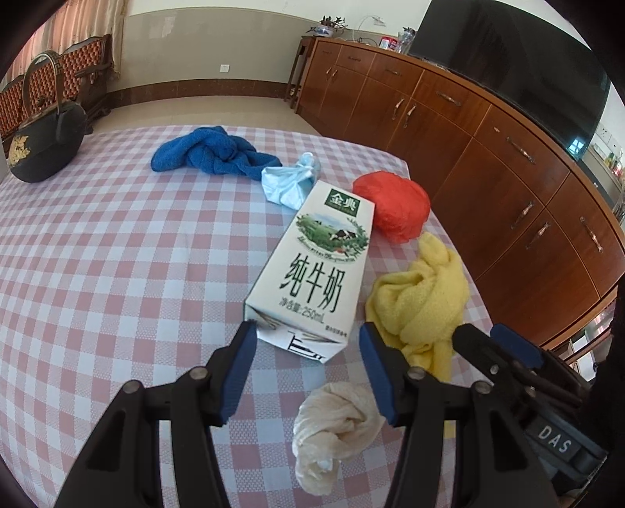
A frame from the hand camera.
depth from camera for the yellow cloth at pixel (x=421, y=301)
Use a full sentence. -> In this image, the depth of the yellow cloth at pixel (x=421, y=301) is roughly 12.2 centimetres.
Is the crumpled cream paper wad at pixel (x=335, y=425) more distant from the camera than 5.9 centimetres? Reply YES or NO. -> YES
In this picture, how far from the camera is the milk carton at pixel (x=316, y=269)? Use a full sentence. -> The distance between the lens and the milk carton at pixel (x=316, y=269) is 12.9 centimetres.
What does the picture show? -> A gripper reaches over a checked tablecloth holding a milk carton and several crumpled, colourful items, with wooden cabinets and a TV behind.
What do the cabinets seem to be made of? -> Brown wood
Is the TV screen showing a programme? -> No, it's dark
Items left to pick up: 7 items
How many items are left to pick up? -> 7 items
